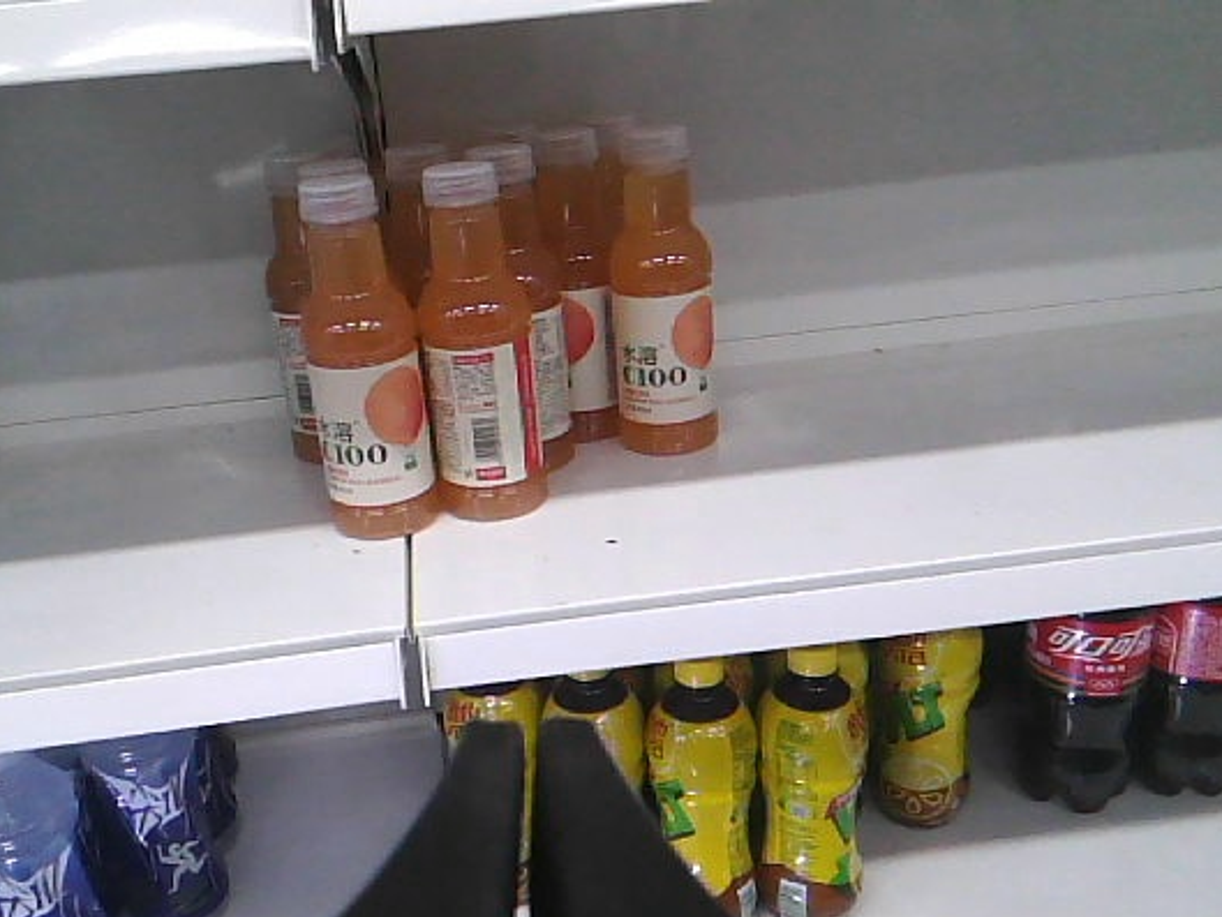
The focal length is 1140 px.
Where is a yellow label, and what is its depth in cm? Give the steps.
Position in the image: (703, 763)
Opposite edges: (657, 800), (749, 800)
Apparent size = 749 - 657 = 92 px
Actual size ≈ 5.7 cm
Depth = focal length × actual size / apparent size = 1140 × 5.7 / 92 = 70.6 cm
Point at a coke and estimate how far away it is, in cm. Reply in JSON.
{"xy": [1089, 657], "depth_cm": 76.6}
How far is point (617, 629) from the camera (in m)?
0.57
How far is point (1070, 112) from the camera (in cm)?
82.1
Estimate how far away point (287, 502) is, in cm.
71.9
